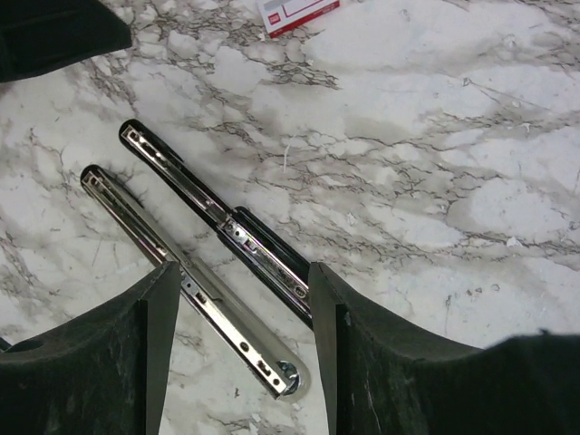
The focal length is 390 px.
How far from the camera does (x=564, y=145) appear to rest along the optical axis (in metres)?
0.313

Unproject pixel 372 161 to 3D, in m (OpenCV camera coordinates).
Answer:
(0.069, -0.047, 0.340)

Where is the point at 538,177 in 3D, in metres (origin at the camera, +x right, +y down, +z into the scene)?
(0.190, -0.031, 0.314)

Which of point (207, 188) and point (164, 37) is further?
point (164, 37)

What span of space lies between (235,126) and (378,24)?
6.08 inches

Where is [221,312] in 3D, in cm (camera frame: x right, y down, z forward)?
(-5.8, 8.0, 32.9)

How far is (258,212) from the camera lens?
14.02 inches

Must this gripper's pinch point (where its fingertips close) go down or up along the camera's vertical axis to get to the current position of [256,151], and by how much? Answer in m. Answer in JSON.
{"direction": "up", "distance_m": 0.080}

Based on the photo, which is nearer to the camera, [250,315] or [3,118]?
[250,315]

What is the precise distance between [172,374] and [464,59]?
1.233 ft

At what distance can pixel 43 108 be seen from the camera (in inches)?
16.43

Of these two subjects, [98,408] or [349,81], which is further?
[349,81]

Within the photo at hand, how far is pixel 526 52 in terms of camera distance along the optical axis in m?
0.324

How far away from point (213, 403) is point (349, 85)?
0.309 metres

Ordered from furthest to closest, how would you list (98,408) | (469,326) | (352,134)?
(352,134) > (469,326) > (98,408)

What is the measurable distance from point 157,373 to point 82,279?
32.8cm

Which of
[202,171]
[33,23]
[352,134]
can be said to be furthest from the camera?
[202,171]

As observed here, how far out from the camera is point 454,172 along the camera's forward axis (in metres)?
0.326

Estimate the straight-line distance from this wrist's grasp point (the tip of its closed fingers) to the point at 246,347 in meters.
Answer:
0.197

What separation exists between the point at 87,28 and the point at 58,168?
0.820ft

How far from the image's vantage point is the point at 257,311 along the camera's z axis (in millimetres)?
348

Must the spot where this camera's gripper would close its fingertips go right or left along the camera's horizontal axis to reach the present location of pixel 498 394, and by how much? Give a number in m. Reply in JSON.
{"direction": "right", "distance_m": 0.037}

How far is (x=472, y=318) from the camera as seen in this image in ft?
1.029

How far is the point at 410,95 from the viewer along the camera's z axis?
339 millimetres

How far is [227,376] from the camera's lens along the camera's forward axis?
0.348m

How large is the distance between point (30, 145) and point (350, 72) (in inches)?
13.88

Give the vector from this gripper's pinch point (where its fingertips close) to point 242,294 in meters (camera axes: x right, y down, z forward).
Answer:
(-0.027, 0.050, 0.204)
